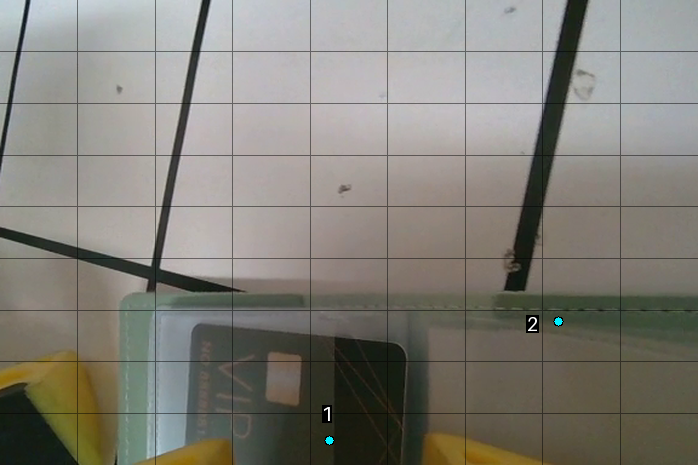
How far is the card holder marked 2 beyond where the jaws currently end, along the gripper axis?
0.9 cm
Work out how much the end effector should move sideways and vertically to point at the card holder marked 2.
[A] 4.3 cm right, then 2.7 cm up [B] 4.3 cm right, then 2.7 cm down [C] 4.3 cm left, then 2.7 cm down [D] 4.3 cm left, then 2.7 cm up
[A] 4.3 cm right, then 2.7 cm up
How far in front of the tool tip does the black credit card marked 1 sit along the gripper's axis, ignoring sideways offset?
1.1 cm
